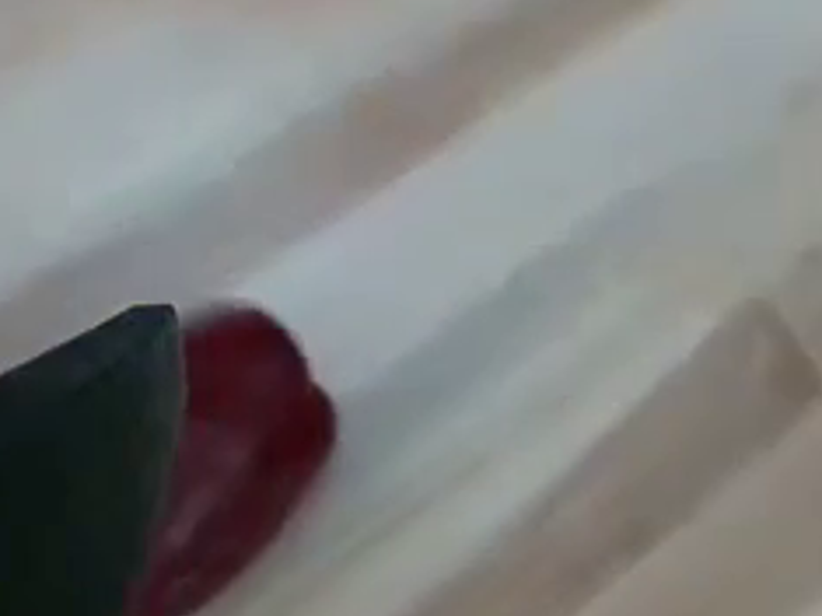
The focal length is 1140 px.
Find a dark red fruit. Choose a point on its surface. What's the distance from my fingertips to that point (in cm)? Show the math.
Where the fingertips would meet: pixel (573, 357), depth ≈ 11.0 cm
Dark red fruit: pixel (232, 442), depth ≈ 26.7 cm
Forward = object depth − fingertip depth = 26.7 − 11.0 = 15.7 cm
Right of the fingertips ≈ -6.6 cm
Down from the fingertips ≈ 4.8 cm
Total distance = √(forward² + right² + down²) = √(15.7² + (-6.6)² + 4.8²) = 17.7 cm
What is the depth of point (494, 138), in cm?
35.3
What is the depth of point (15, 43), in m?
0.332
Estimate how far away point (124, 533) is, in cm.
9.3
